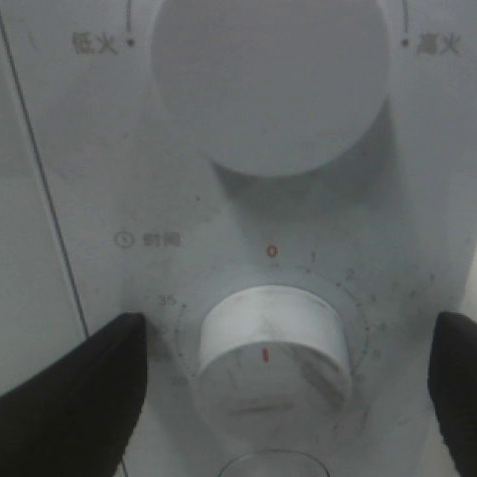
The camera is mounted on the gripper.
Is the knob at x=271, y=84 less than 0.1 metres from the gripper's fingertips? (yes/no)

Yes

